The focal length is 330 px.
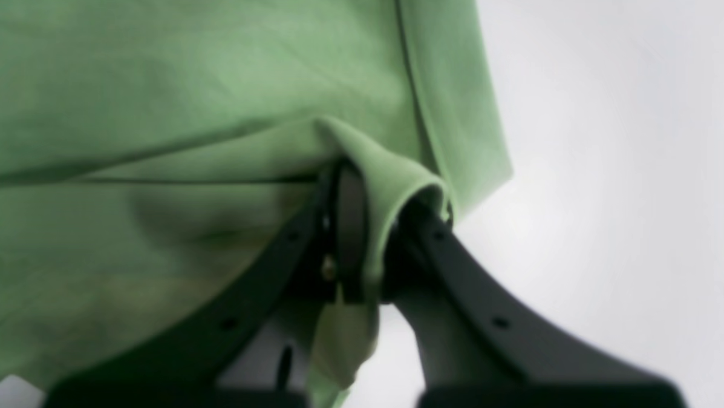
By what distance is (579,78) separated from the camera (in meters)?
0.168

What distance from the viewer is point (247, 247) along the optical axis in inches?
5.15

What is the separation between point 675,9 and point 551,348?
0.217m

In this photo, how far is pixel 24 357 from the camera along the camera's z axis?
12.5 cm

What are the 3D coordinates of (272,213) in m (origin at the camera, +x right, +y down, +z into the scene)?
(-0.035, 0.004, 0.129)

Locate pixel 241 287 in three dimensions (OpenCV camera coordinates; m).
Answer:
(-0.025, 0.017, 0.069)

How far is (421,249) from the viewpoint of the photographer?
0.268 ft

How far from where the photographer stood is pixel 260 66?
126 mm

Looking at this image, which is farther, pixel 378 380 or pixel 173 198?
pixel 378 380

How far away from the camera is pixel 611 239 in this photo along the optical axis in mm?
174

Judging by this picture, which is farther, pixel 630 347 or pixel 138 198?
pixel 630 347

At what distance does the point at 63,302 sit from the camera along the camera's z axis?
0.408 ft

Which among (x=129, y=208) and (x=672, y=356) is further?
(x=672, y=356)

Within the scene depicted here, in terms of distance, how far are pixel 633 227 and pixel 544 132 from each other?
71mm

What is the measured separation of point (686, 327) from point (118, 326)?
28.0 centimetres

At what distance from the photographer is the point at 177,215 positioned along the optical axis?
0.125 m

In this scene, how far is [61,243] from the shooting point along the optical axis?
0.122 metres

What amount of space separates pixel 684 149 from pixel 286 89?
20.7cm

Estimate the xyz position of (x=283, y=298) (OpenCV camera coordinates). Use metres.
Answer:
(-0.016, 0.020, 0.069)

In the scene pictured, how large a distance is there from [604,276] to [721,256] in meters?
0.070
